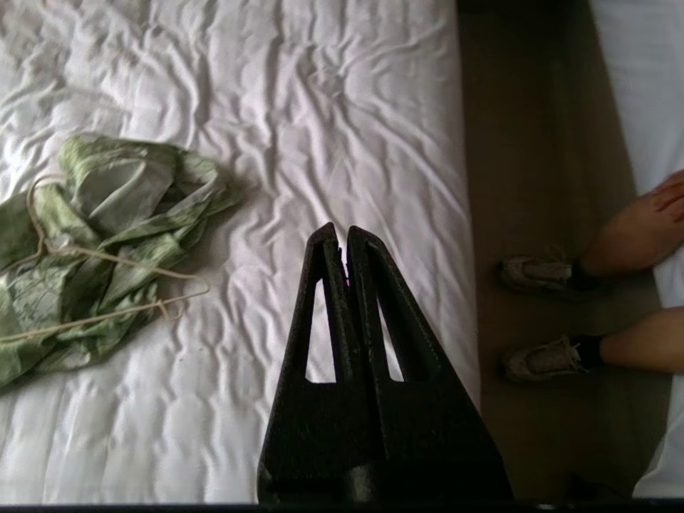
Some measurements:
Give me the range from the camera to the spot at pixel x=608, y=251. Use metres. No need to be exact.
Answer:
around 1.10 m
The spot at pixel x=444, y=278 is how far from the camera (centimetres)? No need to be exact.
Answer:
around 72 cm
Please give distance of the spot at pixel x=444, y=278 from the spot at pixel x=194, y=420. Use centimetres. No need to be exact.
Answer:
around 42 cm
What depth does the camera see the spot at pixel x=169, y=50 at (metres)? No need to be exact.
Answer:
around 0.81 m
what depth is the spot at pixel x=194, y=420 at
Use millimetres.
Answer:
around 592 mm
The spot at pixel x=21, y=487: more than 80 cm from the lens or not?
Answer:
nope
